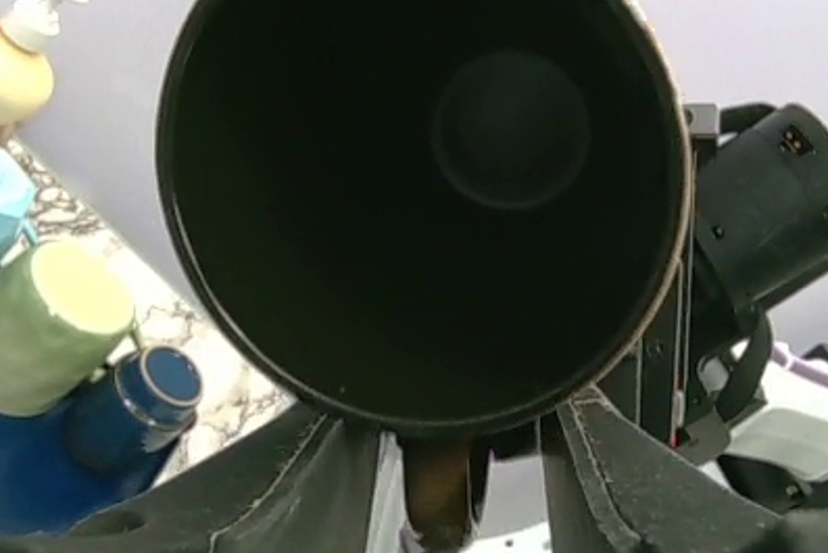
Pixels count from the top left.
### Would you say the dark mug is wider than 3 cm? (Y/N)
Y

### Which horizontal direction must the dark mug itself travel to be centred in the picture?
right

